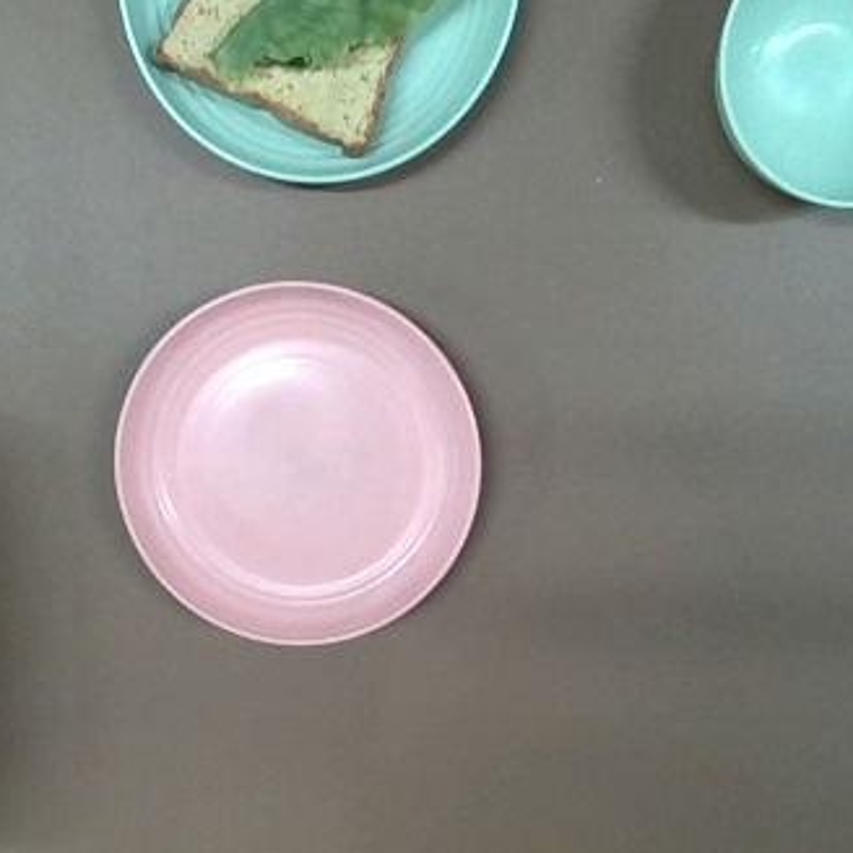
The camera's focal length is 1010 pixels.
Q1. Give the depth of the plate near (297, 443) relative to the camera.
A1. The estimated depth of the plate near (297, 443) from the camera is 56.3 centimetres.

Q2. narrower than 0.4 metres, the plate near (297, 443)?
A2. Yes.

